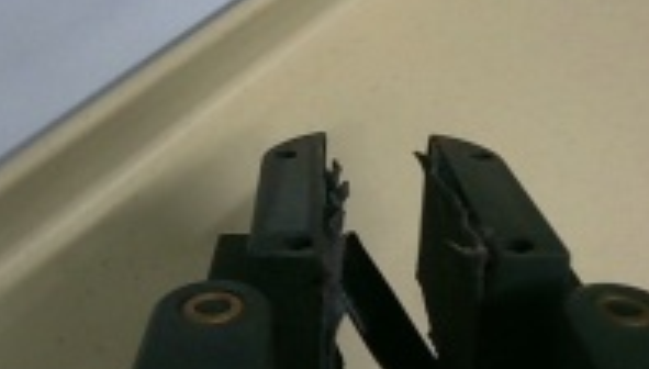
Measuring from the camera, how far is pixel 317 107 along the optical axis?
13.6 centimetres

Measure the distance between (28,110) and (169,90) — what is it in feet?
0.076

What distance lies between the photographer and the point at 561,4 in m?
0.173

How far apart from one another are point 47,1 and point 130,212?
0.042 metres

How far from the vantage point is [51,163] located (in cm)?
10.6

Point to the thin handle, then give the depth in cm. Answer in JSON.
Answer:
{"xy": [387, 331], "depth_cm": 9.8}

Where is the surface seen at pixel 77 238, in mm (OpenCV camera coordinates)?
(-38, 8, 110)

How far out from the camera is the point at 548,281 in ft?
0.240

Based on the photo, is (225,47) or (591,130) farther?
(591,130)

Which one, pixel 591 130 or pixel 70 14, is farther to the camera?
pixel 591 130

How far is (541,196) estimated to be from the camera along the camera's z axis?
149 mm

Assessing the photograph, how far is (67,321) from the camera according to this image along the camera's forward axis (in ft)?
0.347

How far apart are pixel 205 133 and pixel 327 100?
26 millimetres

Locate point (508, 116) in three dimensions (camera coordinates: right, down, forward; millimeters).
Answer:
(39, -15, 154)

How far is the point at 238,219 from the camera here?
0.400 feet

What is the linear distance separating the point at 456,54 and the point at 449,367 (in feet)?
0.288

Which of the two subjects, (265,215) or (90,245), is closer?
(265,215)

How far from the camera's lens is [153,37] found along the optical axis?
0.425ft
